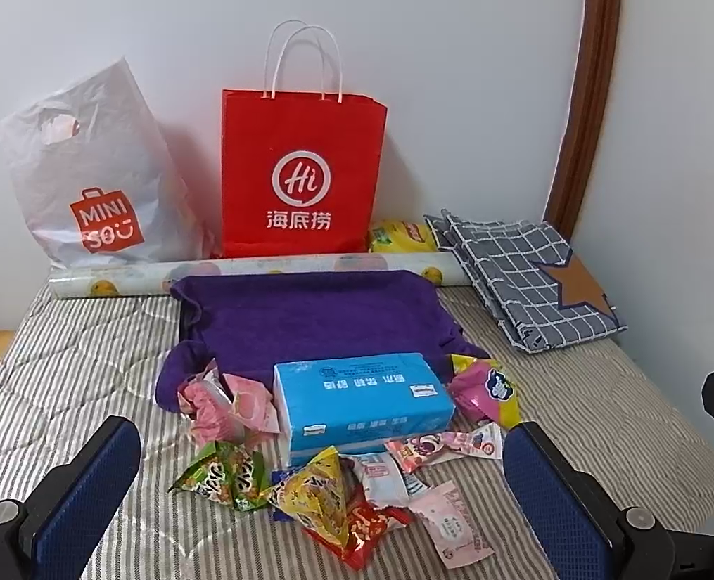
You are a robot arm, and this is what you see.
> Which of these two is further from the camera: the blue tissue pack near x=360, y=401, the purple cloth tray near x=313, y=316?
purple cloth tray
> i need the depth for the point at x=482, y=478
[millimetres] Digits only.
379
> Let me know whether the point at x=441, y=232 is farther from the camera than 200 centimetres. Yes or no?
no
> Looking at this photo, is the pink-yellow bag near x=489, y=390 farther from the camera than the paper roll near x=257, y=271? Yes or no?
no
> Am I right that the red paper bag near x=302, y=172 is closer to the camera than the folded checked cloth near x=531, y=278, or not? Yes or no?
yes
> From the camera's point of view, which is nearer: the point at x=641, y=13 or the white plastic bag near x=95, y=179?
white plastic bag near x=95, y=179
